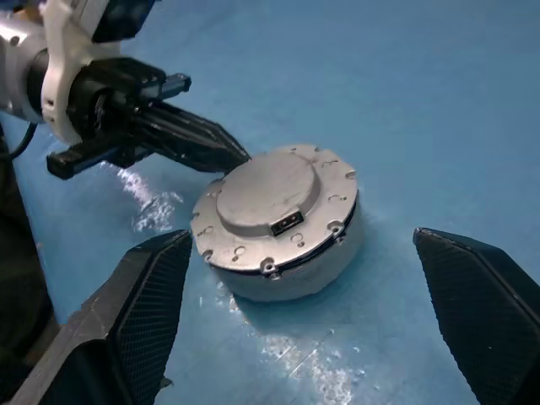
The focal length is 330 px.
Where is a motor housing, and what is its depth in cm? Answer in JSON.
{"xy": [283, 253], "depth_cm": 14.8}
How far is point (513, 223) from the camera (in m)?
0.176
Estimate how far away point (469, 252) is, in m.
0.076
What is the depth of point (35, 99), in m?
0.195
